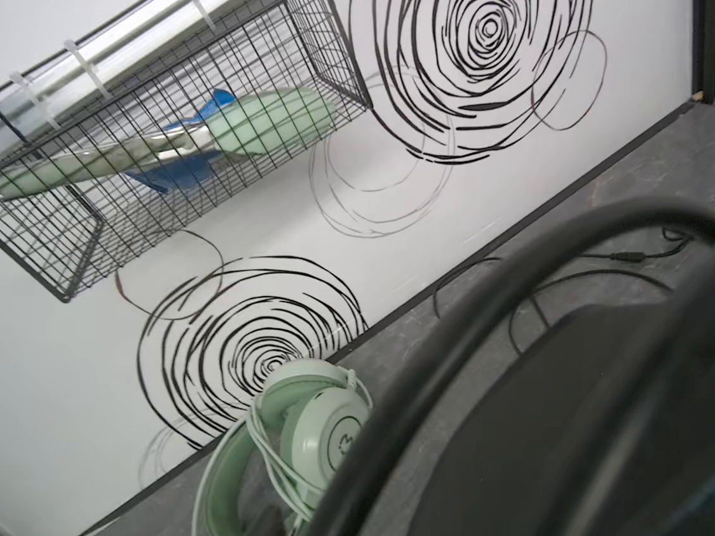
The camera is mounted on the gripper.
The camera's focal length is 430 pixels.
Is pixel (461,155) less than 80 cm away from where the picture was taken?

Yep.

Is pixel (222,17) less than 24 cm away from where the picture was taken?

Nope.

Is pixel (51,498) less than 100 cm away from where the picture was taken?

Yep.

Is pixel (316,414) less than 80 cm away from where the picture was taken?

Yep.

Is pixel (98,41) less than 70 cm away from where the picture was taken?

Yep.

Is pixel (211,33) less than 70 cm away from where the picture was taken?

Yep.

